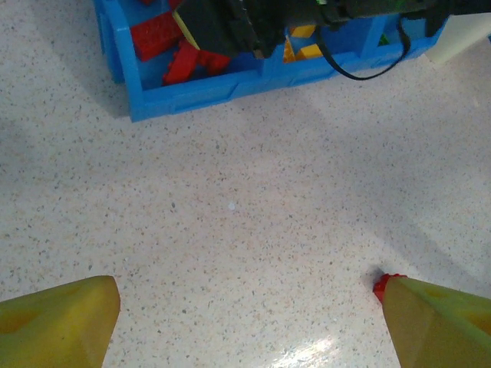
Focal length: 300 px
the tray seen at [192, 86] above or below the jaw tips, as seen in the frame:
above
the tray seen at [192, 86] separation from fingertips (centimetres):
25.2
